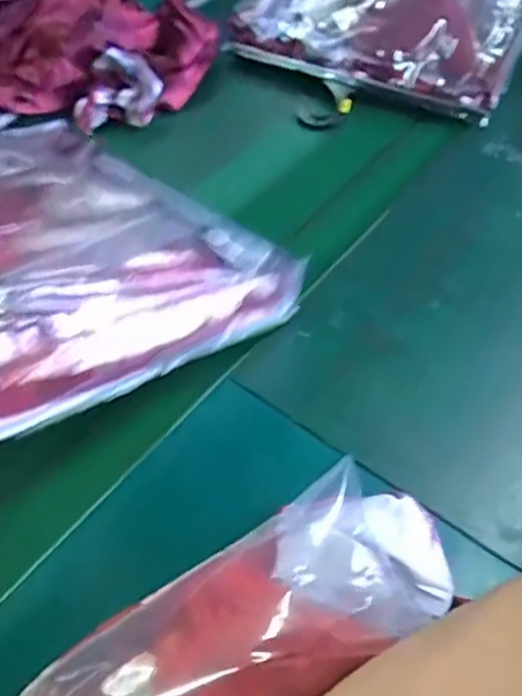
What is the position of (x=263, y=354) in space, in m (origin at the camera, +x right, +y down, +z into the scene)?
(0.002, 0.006, 0.539)

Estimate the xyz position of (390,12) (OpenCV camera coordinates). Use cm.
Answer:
(14.1, -36.5, 76.8)

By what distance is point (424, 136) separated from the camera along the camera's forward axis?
0.717 meters

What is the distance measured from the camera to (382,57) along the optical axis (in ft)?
2.478

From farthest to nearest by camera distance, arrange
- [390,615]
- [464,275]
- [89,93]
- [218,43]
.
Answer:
[218,43]
[89,93]
[464,275]
[390,615]

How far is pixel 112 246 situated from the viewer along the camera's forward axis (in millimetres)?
454

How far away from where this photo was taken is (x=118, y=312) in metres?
0.417

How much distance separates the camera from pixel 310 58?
0.789 meters

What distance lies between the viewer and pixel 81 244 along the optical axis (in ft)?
1.452

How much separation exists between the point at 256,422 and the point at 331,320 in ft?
0.378

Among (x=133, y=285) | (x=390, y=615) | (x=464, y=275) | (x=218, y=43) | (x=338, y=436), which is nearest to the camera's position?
(x=390, y=615)

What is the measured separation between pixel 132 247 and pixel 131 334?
67 mm

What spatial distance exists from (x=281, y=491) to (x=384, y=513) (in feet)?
0.321

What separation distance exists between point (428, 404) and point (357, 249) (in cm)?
14.9

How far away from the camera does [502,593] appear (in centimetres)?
31.4

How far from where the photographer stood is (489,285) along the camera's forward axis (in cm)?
56.9

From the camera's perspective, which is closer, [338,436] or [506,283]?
[338,436]

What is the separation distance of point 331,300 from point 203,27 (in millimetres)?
371

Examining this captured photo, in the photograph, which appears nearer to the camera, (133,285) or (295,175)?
(133,285)

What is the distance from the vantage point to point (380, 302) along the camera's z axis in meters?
0.566

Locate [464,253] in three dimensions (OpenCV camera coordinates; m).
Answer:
(0.171, -0.079, 0.580)

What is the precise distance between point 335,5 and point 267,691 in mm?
729

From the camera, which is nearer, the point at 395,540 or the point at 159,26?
the point at 395,540
